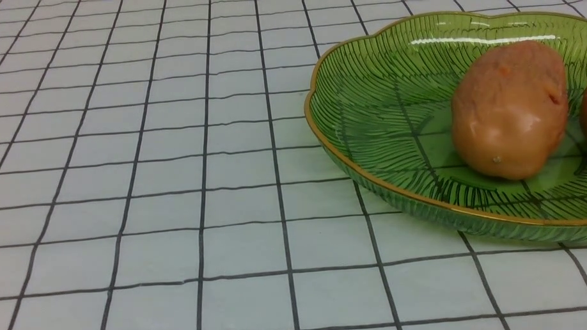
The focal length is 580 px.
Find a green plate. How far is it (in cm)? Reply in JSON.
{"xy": [387, 75], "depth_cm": 43.3}
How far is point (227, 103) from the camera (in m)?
0.446
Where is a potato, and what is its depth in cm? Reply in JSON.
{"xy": [509, 98], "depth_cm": 31.5}
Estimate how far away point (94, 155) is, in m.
0.405
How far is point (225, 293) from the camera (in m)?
0.300
